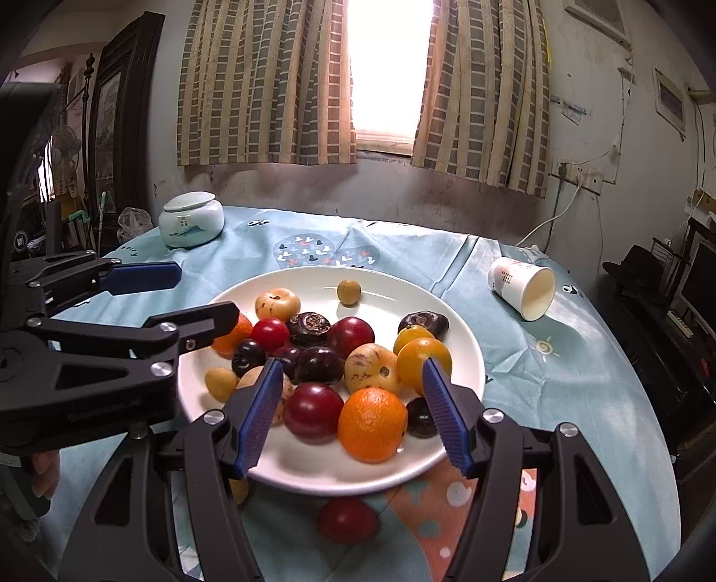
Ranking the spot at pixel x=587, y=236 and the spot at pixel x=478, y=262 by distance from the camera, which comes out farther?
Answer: spot at pixel x=587, y=236
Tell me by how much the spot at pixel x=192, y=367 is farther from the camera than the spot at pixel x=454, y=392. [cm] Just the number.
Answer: 9.5
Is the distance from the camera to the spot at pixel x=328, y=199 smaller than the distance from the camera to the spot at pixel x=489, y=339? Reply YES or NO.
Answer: NO
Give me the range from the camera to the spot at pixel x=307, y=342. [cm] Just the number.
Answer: 23.4
